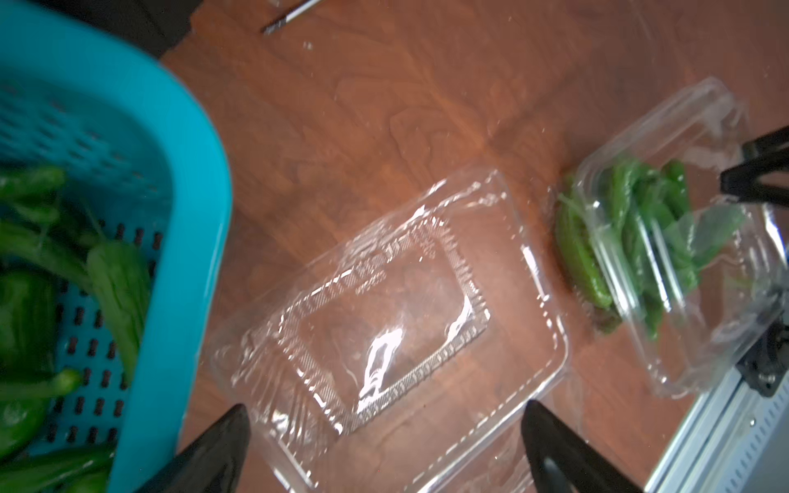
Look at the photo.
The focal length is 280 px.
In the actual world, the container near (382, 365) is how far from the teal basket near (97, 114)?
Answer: Approximately 18.4 cm.
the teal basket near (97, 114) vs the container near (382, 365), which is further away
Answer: The container.
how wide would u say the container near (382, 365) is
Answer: Approximately 23.9 cm.
